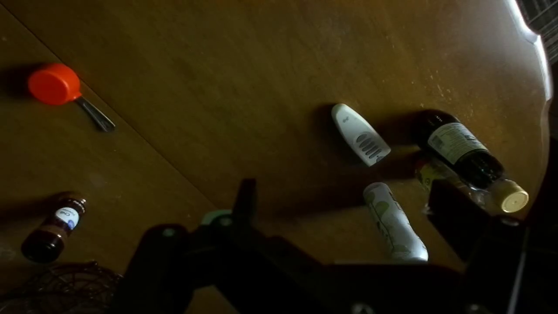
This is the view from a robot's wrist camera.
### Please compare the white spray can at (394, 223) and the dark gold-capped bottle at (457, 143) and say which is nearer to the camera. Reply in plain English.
The dark gold-capped bottle is closest.

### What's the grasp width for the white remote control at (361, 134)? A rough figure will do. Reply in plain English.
I'd say 5 cm.

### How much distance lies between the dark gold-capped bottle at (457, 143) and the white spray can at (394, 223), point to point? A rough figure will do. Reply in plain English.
The distance is about 16 cm.

